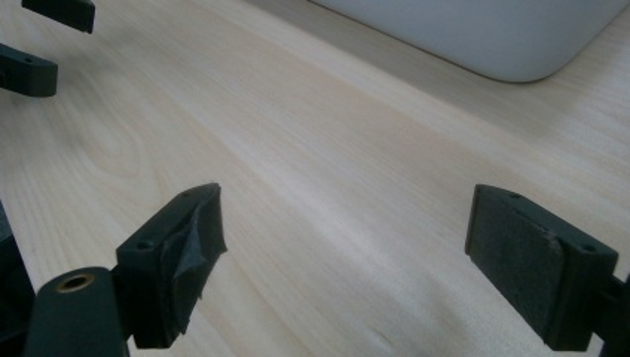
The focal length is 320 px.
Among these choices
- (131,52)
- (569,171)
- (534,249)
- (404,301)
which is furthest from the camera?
(131,52)

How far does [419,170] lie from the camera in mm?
157

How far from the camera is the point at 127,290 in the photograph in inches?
2.48

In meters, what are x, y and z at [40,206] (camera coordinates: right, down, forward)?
(-0.152, 0.015, 0.178)

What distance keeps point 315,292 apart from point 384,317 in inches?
1.11

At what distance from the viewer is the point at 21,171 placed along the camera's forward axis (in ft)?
0.640

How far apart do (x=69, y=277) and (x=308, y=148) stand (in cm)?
12.6

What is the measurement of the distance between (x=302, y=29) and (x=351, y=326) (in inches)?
8.15

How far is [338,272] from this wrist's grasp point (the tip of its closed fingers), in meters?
0.039

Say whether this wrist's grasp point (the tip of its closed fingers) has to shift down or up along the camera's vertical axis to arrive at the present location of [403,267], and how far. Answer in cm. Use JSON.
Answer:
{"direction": "down", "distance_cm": 3.0}

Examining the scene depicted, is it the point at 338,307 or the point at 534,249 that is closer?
the point at 534,249

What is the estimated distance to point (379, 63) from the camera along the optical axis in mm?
206

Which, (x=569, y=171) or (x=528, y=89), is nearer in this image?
(x=569, y=171)

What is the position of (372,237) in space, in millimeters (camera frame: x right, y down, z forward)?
(25, 26, 141)

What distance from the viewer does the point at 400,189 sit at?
0.498 feet

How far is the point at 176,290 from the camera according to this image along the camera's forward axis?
0.066m

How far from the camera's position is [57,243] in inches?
6.39

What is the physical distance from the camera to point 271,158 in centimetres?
17.4

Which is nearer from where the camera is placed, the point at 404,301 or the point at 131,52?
the point at 404,301

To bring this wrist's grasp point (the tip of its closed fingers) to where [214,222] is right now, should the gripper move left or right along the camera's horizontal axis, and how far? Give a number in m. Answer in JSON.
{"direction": "left", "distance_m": 0.036}

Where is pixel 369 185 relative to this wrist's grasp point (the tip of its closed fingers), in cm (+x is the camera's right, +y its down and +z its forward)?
(1.8, -0.3, 4.3)

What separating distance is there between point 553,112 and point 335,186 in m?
0.119

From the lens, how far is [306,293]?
0.131 metres

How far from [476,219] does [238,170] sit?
0.394ft

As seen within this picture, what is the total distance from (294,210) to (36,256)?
0.131m

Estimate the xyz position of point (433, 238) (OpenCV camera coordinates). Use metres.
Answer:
(0.050, 0.026, 0.136)

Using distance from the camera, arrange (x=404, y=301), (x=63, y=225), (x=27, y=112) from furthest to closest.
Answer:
(x=27, y=112), (x=63, y=225), (x=404, y=301)
